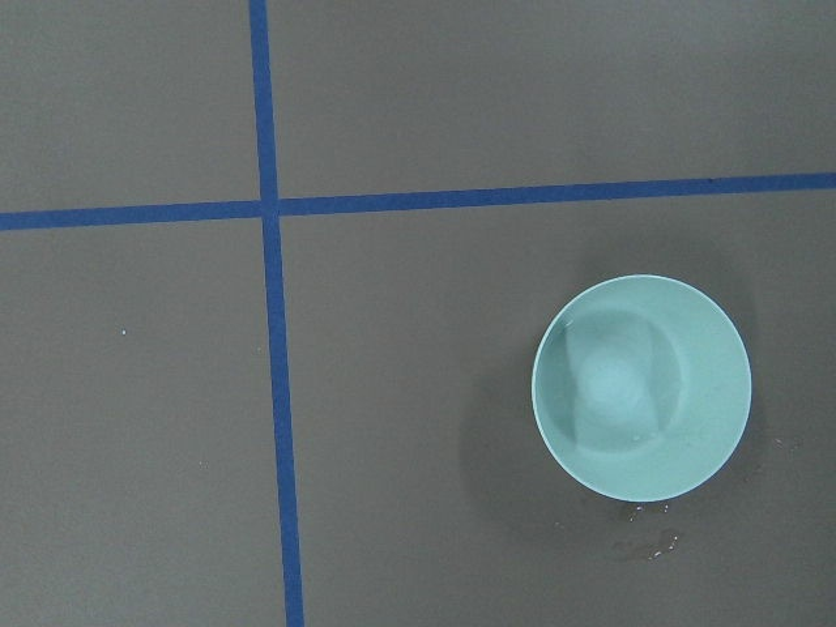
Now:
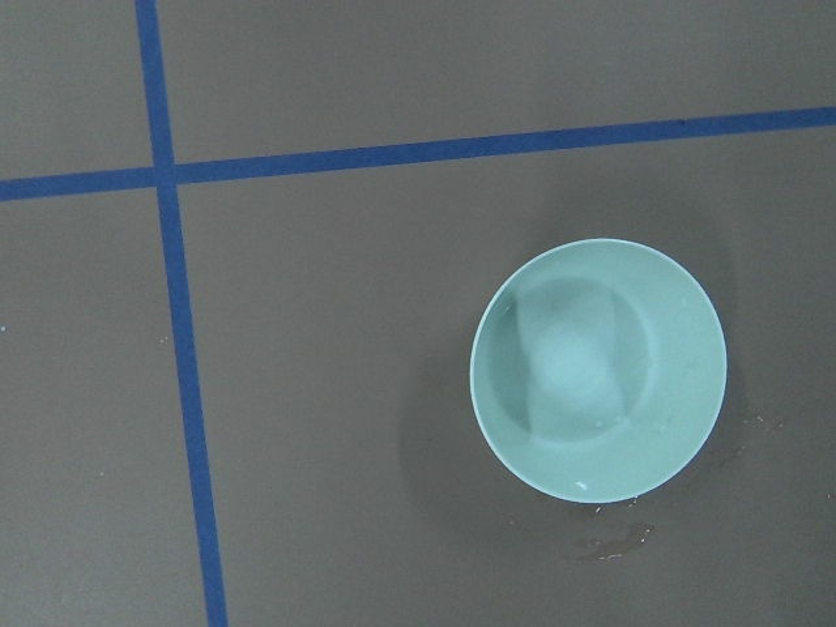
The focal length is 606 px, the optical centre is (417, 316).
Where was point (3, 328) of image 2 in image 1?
[124, 332]
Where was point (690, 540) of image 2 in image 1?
[715, 547]
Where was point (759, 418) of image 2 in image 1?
[777, 439]
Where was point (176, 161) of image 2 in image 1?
[280, 196]
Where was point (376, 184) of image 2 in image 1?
[449, 222]
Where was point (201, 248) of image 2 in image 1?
[297, 271]
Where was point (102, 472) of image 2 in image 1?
[199, 462]
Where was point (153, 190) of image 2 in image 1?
[259, 219]
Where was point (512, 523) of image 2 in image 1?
[557, 524]
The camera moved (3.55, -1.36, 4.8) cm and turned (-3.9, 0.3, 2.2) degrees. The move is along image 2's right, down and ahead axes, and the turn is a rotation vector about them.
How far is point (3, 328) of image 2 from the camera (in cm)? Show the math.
Match in image 1: (124, 332)
Lens distortion: small
Corrected for the turn = (124, 332) rotated by (3.9, -0.3, -2.2) degrees = (120, 302)
Disparity in x = 120 - 3 = 117 px
Pixels from centre = 120 - 417 = -297 px
Depth = (focal length × move right - pixels from centre × move ahead) / disparity = (606 × 3.55 - (-297) × 4.8) / 117 = (2151.3 - (-1425.6)) / 117 = 3576.9 / 117 = 30.6 cm
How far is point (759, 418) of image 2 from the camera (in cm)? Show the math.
Match in image 1: (777, 439)
Lens distortion: small
Corrected for the turn = (777, 439) rotated by (3.9, -0.3, -2.2) degrees = (773, 383)
Disparity in y = 383 - 418 = -35 px
Pixels from centre = 383 - 316 = 67 px
Depth = (focal length × move down - pixels from centre × move ahead) / disparity = (606 × (-1.36) - 67 × 4.8) / (-35) = (-824.16 - 321.6) / (-35) = -1145.76 / (-35) = 32.7 cm
